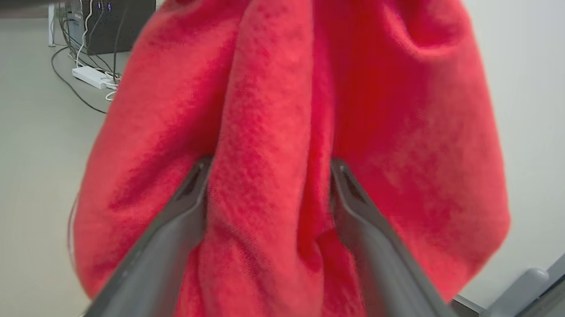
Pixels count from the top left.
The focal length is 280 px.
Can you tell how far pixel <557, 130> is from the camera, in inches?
around 18.2 in

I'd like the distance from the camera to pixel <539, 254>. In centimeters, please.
around 54.6 cm

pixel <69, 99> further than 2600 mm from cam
no

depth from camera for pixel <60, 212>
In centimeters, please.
around 67.9 cm

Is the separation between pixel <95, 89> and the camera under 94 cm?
no

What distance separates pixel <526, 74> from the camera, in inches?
around 18.0 in

